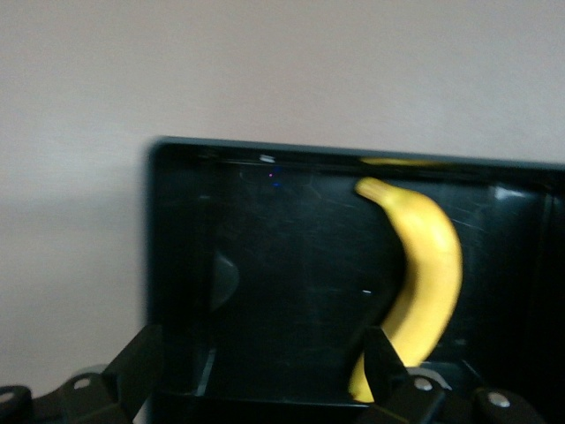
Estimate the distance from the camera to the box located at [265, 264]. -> 30.0 cm.
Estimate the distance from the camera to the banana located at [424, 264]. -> 26.2 cm.
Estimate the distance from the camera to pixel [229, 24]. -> 27.4 cm.
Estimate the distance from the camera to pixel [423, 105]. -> 28.2 cm.
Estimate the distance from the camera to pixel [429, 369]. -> 31.2 cm.
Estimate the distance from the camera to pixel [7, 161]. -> 28.9 cm.
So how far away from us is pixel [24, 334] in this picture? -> 31.0 cm.
